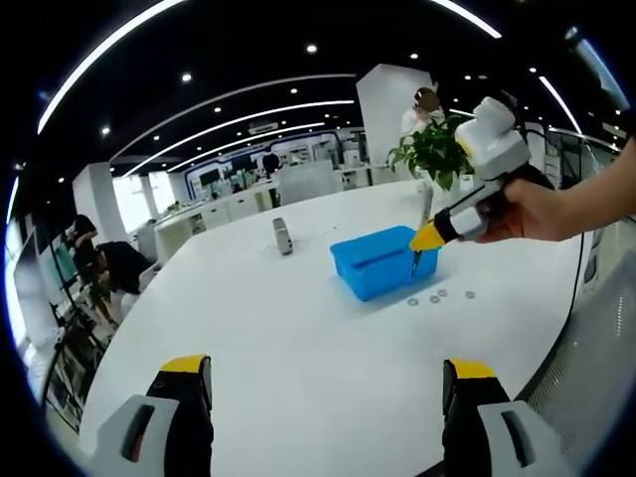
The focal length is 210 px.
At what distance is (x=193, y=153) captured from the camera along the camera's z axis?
169.12 inches

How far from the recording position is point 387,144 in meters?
3.022

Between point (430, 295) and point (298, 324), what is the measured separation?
0.674ft

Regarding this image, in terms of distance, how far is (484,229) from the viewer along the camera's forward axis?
18.0cm

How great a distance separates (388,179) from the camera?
313.0cm

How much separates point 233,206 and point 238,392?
2.554 m

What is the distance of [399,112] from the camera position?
8.175 ft

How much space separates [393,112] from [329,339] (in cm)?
349.6

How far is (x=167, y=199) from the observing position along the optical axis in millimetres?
4256

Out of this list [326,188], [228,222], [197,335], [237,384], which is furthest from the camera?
[228,222]

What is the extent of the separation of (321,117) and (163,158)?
431.4 centimetres

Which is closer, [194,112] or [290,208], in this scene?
[290,208]

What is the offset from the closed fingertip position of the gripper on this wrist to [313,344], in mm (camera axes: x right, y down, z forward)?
(-24, 54, 142)

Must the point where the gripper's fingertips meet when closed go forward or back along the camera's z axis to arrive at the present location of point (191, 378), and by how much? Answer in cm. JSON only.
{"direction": "back", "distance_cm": 4.8}

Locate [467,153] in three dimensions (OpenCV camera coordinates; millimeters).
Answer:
(146, -110, 165)

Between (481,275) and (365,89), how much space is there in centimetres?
403.7

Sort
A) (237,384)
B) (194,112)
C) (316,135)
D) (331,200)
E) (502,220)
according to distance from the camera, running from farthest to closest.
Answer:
(316,135)
(194,112)
(331,200)
(237,384)
(502,220)

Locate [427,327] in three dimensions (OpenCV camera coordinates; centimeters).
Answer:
(12.8, 9.0, 24.1)

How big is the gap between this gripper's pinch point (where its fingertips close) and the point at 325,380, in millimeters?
118

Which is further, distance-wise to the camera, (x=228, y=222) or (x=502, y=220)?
(x=228, y=222)

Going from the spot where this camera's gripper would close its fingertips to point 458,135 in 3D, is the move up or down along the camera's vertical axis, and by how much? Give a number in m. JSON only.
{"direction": "up", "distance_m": 0.185}

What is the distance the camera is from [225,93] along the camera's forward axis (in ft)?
8.003

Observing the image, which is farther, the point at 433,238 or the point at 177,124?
the point at 177,124

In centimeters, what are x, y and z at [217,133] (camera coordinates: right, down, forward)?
(-278.7, -309.9, 399.6)

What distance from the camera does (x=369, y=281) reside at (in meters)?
0.299

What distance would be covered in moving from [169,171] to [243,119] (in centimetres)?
270.5

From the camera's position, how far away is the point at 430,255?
32.3cm
